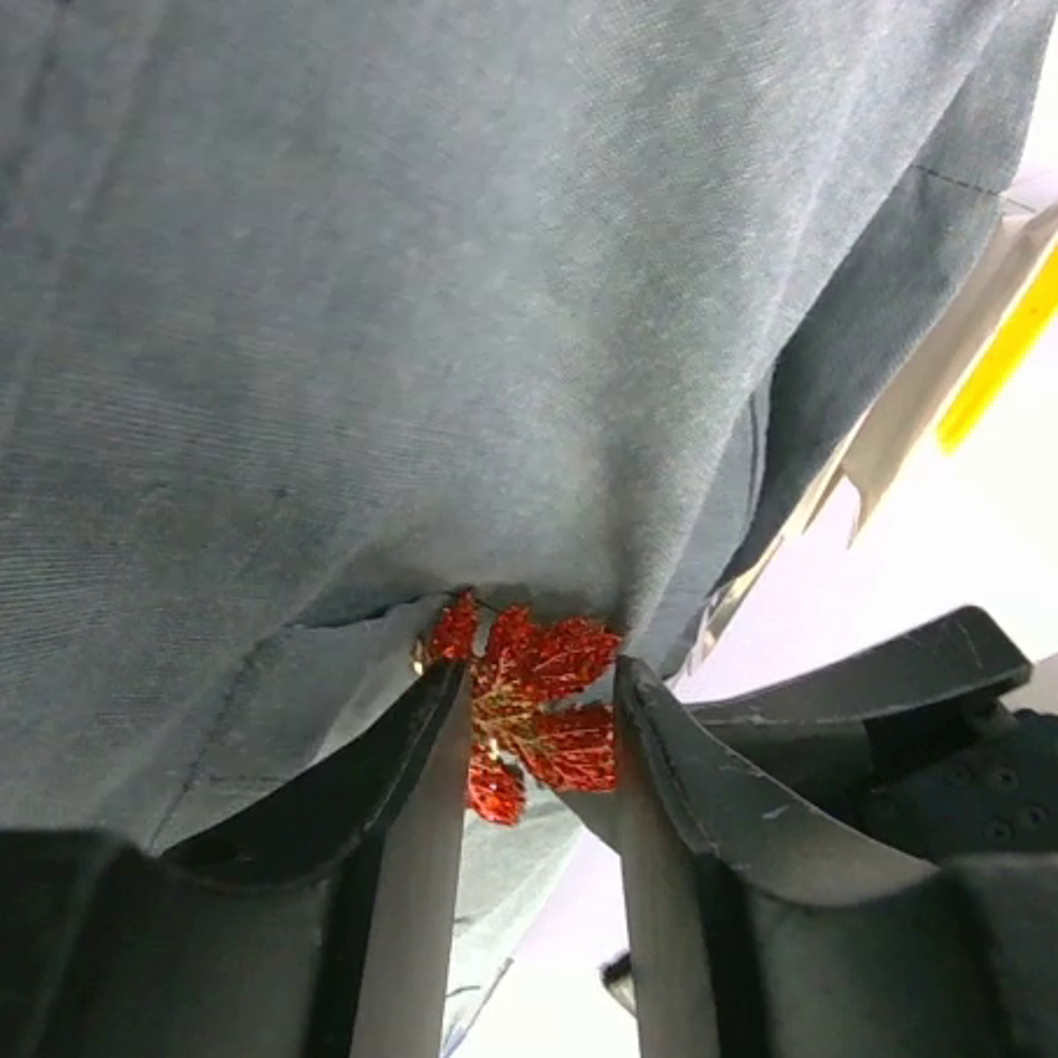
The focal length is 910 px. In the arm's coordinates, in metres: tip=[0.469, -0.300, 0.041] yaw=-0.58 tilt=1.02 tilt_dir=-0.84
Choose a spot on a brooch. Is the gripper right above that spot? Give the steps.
Brooch: at (525, 704)
Going straight down, the gripper lands at: (525, 672)
Gap right in the image ≈ -0.004 m
Gap up in the image ≈ -0.007 m
Image right, in the arm's axes = (cos(yaw), sin(yaw)) = (cos(-0.58), sin(-0.58)) = (0.836, -0.548)
Image up, in the arm's axes = (-sin(yaw), cos(yaw)) = (0.548, 0.836)
Move = gap right × image right + gap up × image up = -0.004 × (0.836, -0.548) + (-0.007) × (0.548, 0.836) = (-0.007, -0.004) m
Goal = tip + move = (0.469, -0.300) + (-0.007, -0.004) = (0.462, -0.304) m
Length of the move = √((-0.007)² + (-0.004)²) = 0.008 m
Lined up (within 0.02 m)? 0.008 < 0.02, so yes
